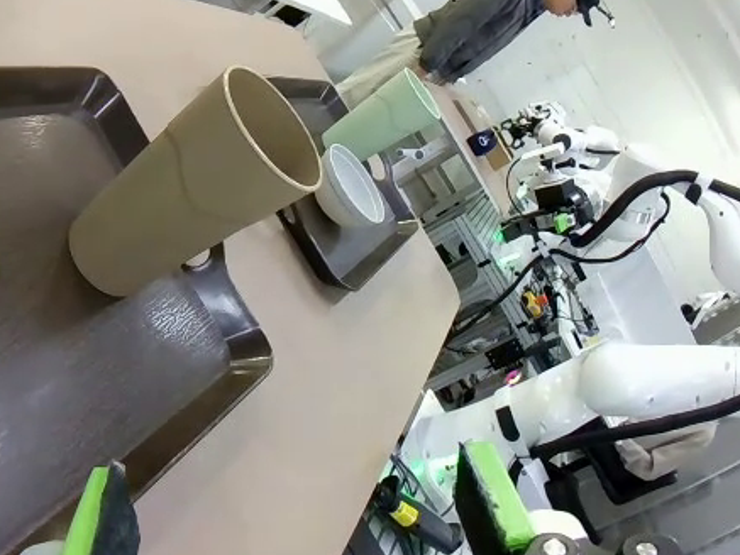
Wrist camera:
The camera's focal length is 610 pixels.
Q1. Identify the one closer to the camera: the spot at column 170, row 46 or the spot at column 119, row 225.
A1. The spot at column 119, row 225 is nearer the lens.

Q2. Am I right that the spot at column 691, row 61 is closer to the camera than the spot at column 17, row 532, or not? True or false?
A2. false

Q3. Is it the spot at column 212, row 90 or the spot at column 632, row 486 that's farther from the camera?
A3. The spot at column 632, row 486, by depth.

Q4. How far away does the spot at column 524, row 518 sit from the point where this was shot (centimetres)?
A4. Roughly 10.6 cm from the viewpoint.

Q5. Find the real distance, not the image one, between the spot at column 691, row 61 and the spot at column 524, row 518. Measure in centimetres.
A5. 541.9 cm

